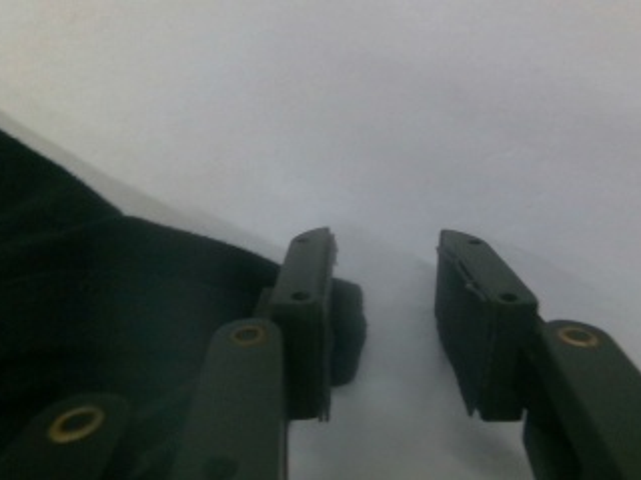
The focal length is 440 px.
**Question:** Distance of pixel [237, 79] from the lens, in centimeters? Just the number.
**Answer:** 14.9

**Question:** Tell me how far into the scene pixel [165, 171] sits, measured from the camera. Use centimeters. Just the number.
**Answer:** 13.5

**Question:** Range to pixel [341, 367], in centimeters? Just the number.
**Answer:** 9.7

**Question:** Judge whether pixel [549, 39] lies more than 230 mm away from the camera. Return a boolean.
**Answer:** false

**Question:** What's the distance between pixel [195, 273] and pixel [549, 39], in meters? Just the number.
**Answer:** 0.138

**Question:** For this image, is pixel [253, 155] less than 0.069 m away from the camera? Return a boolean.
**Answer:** false

